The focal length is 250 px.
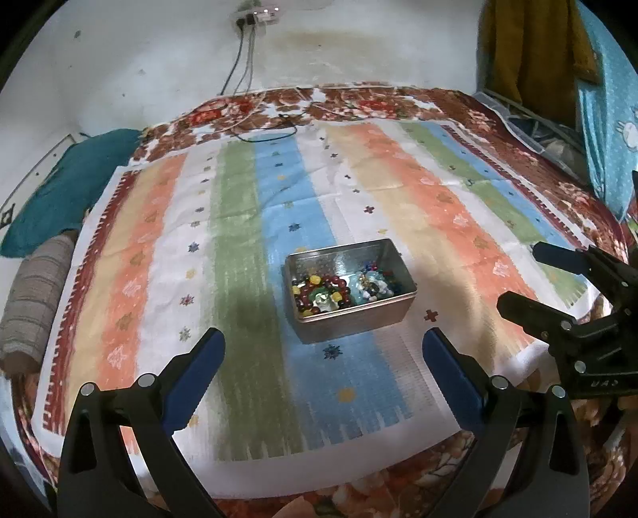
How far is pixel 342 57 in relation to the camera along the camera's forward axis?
774 millimetres

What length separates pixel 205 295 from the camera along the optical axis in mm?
329

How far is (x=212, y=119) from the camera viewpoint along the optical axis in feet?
2.519

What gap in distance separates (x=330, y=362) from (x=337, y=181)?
14.68 inches

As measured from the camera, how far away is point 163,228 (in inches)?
16.85

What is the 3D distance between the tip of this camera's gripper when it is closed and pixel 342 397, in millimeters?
160

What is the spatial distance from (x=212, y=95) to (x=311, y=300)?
98.7cm

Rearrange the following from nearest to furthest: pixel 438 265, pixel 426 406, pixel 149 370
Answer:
pixel 426 406 < pixel 149 370 < pixel 438 265

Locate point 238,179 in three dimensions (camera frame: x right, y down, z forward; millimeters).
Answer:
(-197, -194, 525)

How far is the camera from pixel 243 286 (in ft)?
1.124

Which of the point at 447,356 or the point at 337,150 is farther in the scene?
the point at 337,150

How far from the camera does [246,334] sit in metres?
0.294

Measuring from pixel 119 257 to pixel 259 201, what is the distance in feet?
1.082

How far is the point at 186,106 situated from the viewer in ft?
2.514

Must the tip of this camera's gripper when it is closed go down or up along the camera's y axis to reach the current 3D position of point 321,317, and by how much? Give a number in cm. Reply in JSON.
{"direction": "down", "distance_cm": 2.1}

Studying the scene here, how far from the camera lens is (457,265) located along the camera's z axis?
36.4 centimetres

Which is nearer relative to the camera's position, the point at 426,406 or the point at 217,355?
the point at 217,355

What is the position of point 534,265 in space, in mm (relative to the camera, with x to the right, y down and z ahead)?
(423, 6, 357)

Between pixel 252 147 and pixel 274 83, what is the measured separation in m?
0.459

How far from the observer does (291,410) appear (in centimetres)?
23.1

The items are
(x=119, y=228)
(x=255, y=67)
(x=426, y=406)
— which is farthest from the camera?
(x=255, y=67)

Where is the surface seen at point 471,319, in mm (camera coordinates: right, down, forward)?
(211, 80, 297)

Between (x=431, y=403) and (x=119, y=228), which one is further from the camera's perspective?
(x=119, y=228)

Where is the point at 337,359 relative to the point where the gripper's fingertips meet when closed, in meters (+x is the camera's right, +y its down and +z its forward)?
(0.017, 0.079, 0.145)

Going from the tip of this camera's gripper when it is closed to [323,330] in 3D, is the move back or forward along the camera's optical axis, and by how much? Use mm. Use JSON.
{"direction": "forward", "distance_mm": 141}

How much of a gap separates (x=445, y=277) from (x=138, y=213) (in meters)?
0.668

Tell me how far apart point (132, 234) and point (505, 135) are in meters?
1.441
